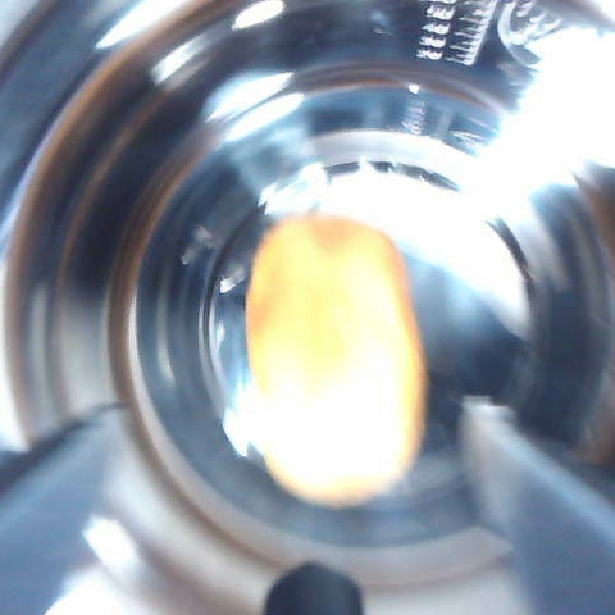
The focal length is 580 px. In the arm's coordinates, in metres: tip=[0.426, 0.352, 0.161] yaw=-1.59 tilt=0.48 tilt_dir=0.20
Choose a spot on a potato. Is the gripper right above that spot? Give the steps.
Potato: at (335, 342)
Where the gripper would land: (316, 407)
Offset right in the image: about 0.005 m
Offset up in the image: about 0.018 m
Image right, in the arm's axes = (cos(yaw), sin(yaw)) = (cos(-1.59), sin(-1.59)) = (-0.019, -1.000)
Image up, in the arm's axes = (-sin(yaw), cos(yaw)) = (1.000, -0.019)
Move = offset right * image right + offset up * image up = 0.005 * (-0.019, -1.000) + 0.018 * (1.000, -0.019) = (0.018, -0.005) m
Target = tip + move = (0.426, 0.352) + (0.018, -0.005) = (0.444, 0.347) m
Length of the move = sqrt(0.018^2 + (-0.005)^2) = 0.019 m
Lined up (within 0.02 m)? 0.019 < 0.02, so yes
